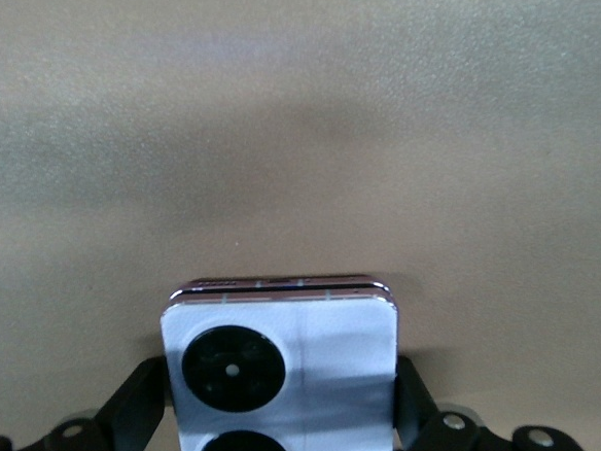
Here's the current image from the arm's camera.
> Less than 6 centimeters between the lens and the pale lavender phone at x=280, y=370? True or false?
False.
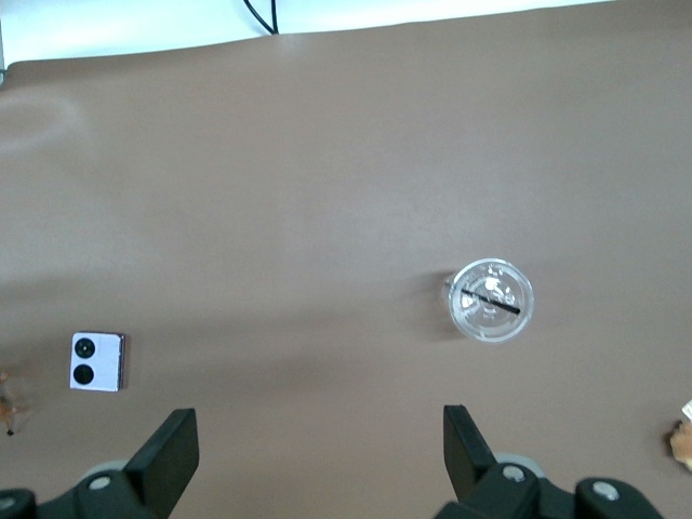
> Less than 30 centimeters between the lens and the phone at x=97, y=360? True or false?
False.
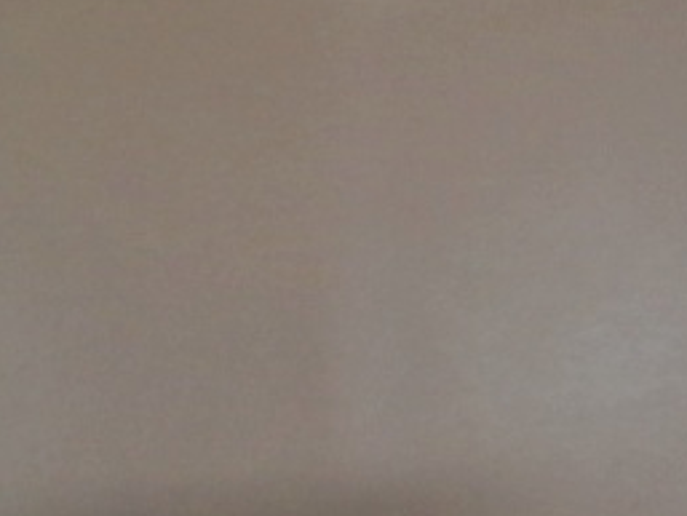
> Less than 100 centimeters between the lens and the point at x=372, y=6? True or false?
True.
